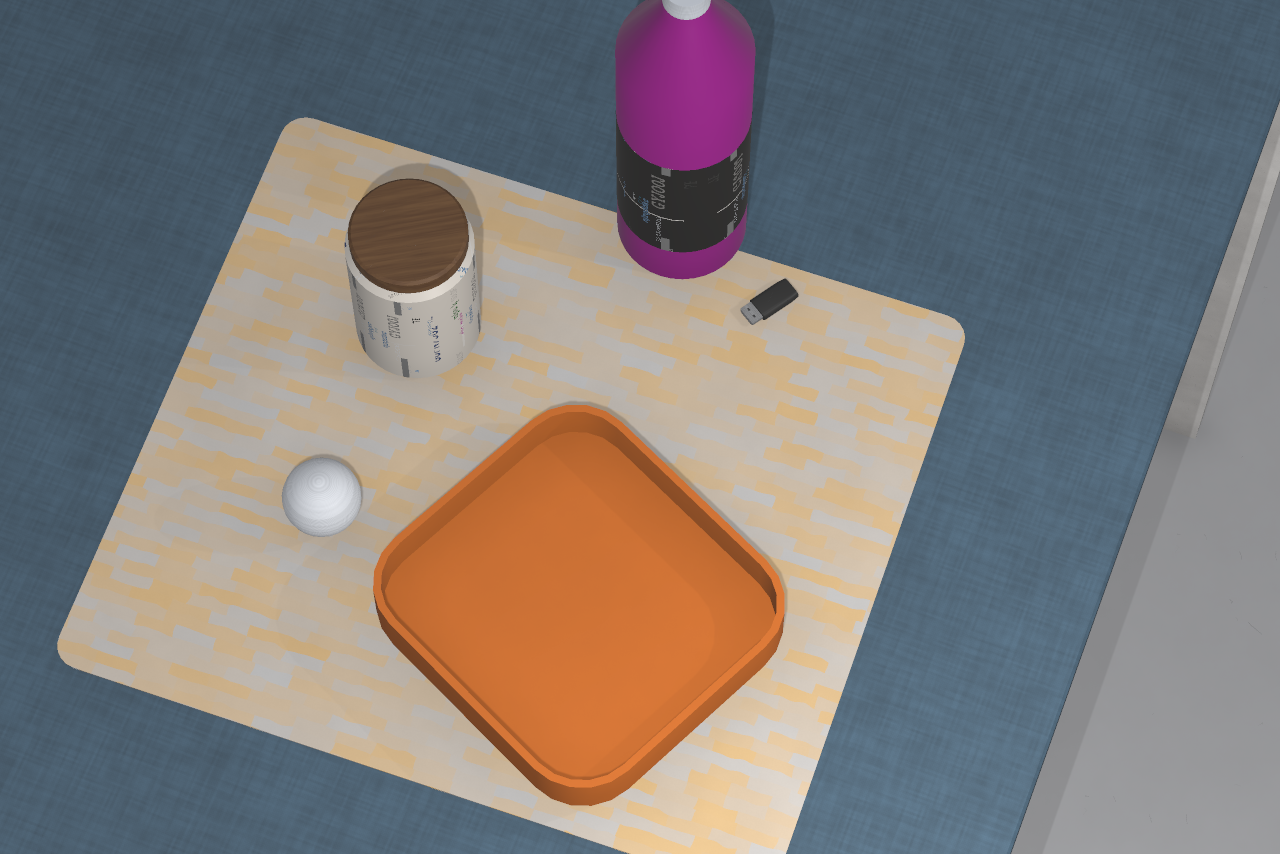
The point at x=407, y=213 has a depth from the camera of 8 ft.
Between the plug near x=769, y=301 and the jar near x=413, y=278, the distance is 1 ft.
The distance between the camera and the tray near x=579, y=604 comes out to 8 ft.
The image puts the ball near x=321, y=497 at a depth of 8 ft.
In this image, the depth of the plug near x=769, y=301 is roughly 9 ft.
